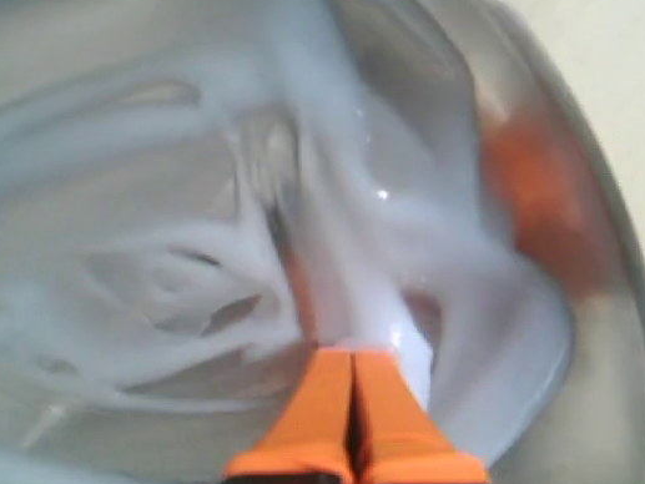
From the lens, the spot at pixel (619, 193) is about 4 inches away.
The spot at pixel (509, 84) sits 4 inches from the camera.
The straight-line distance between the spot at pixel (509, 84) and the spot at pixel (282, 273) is 2 inches.
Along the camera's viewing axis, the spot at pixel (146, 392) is 5 inches out.
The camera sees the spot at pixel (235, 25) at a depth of 4 inches.
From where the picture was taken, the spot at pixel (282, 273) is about 4 inches away.
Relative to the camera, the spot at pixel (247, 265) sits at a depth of 4 inches.
